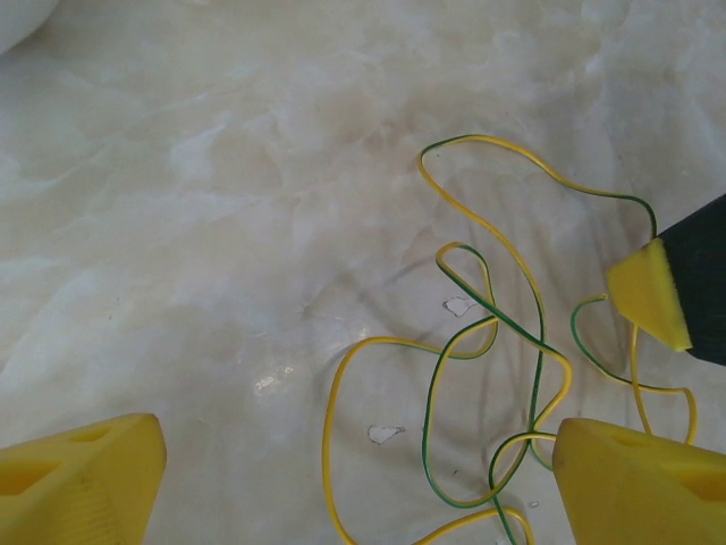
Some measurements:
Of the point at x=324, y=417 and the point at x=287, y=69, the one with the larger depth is the point at x=287, y=69.
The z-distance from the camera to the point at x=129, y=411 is 12 cm.
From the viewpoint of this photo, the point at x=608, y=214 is 19 cm away.
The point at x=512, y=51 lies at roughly 20 cm from the camera.
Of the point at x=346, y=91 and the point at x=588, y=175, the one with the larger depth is the point at x=588, y=175.
